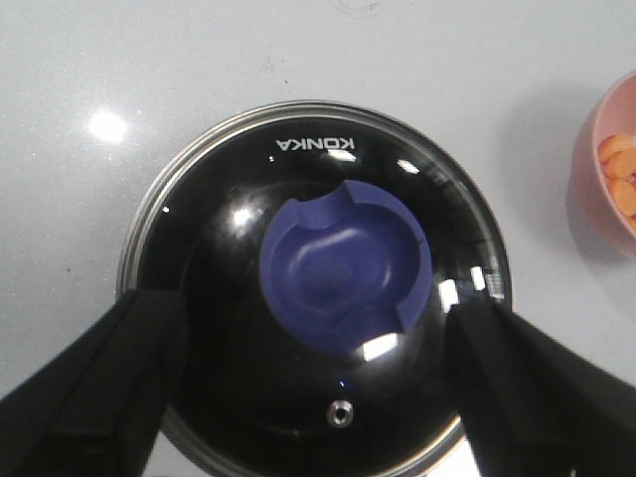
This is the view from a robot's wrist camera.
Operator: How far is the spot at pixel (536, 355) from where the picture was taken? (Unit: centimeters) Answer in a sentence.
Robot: The spot at pixel (536, 355) sits 8.4cm from the camera.
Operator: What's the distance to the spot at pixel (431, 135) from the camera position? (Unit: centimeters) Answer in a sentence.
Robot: In camera coordinates, the spot at pixel (431, 135) has a depth of 33.5cm.
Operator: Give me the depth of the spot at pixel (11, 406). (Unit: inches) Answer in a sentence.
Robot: The depth of the spot at pixel (11, 406) is 2.7in.
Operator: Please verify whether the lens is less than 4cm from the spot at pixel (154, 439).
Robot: no
